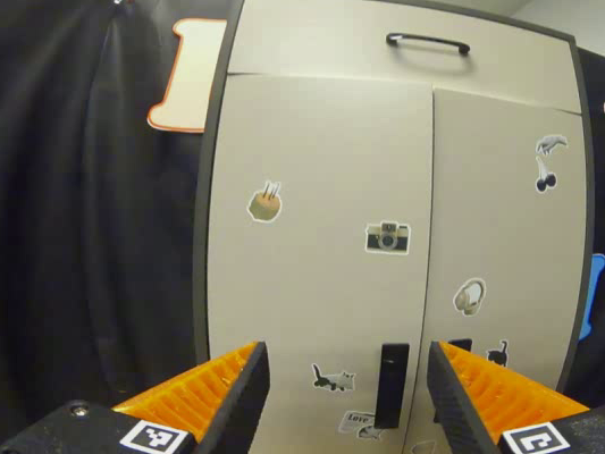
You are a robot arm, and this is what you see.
Q: depth of the surface at column 184, row 55 relative to the dark bar handle at column 428, row 43, how much more
Use a full sentence.
A: Relative to the dark bar handle at column 428, row 43, the surface at column 184, row 55 is further back by 299 mm.
Q: What distance separates the shoe cabinet at column 398, row 250 from the surface at column 366, row 430? Use a full sentence.
A: The distance separating the shoe cabinet at column 398, row 250 and the surface at column 366, row 430 is roughly 304 mm.
Q: What's the depth of the shoe cabinet at column 398, row 250 in this frame? Use a full sentence.
A: The picture puts the shoe cabinet at column 398, row 250 at a depth of 424 mm.
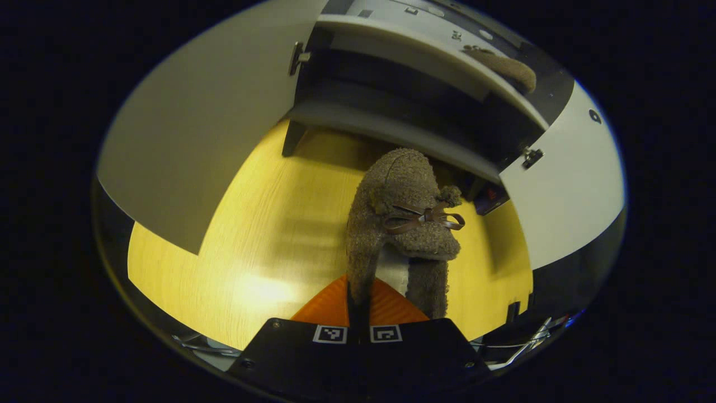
Q: depth of the worktop at column 263, row 234 relative to the surface at column 272, row 301, how much more
Use a full sentence.
A: Relative to the surface at column 272, row 301, the worktop at column 263, row 234 is further back by 41 mm.
Q: What distance separates the surface at column 318, row 208 from the worktop at column 263, row 234? Use a full sentence.
A: The distance separating the surface at column 318, row 208 and the worktop at column 263, row 234 is roughly 94 mm.
Q: What's the depth of the surface at column 501, row 249 in this frame? Use a full sentence.
A: The picture puts the surface at column 501, row 249 at a depth of 353 mm.
